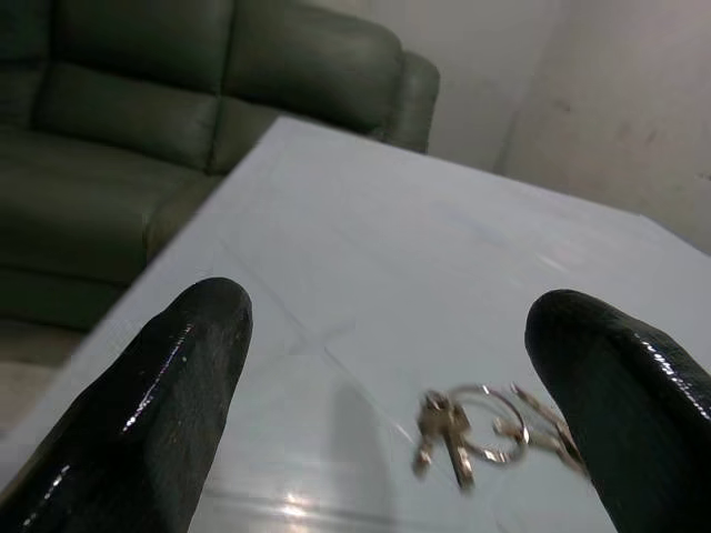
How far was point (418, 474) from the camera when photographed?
0.192m

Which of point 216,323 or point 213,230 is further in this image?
point 213,230

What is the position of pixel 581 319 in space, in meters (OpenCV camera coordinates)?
(0.040, 0.010, 0.084)

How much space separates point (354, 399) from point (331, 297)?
95 mm

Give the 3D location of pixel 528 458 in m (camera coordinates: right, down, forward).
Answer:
(0.078, 0.094, 0.219)

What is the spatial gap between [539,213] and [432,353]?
52.7 centimetres

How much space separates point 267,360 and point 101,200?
0.917 metres

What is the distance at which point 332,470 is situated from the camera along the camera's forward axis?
0.182 meters

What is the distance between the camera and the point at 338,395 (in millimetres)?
220

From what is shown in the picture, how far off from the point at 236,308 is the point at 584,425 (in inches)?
2.70

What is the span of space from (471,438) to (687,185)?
102.0 cm

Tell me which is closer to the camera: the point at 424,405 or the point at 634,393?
the point at 634,393

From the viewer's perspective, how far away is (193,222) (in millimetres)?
347

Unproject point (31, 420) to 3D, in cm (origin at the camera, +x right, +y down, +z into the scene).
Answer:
(-12.0, 5.6, 16.1)

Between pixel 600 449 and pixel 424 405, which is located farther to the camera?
pixel 424 405

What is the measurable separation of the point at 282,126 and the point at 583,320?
71.6 cm

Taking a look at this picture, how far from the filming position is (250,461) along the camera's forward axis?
174 mm

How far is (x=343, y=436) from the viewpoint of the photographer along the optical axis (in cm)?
19.8

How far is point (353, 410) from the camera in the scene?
215 millimetres

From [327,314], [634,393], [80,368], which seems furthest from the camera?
[327,314]

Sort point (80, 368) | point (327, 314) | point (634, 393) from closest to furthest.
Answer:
point (634, 393)
point (80, 368)
point (327, 314)

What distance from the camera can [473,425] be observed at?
22.8 centimetres

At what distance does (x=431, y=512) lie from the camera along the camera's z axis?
17.7 centimetres
